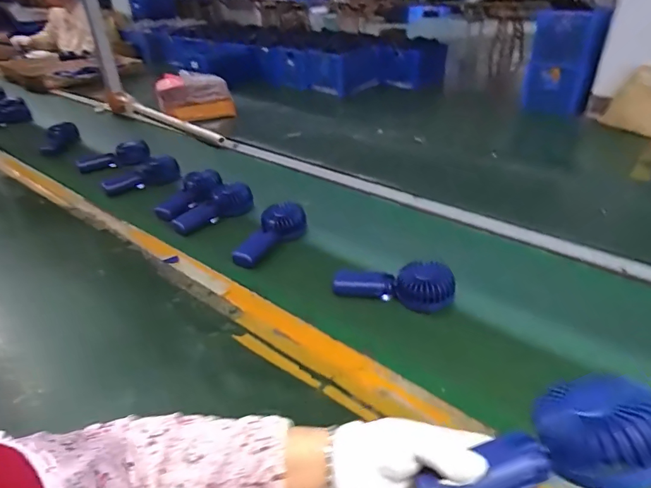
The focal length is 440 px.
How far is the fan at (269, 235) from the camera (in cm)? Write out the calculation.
Opposite edges: (231, 256), (303, 209)
Real size ≈ 16.0 cm
Size in the image = √((303 - 231)² + (256 - 209)²) = 86 px
Depth = focal length · real size / size in the image = 440 · 16.0 / 86 = 81.9 cm
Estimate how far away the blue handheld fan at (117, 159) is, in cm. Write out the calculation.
Opposite edges: (76, 163), (149, 150)
Real size ≈ 18.9 cm
Size in the image = √((149 - 76)² + (163 - 150)²) = 74 px
Depth = focal length · real size / size in the image = 440 · 18.9 / 74 = 112.4 cm
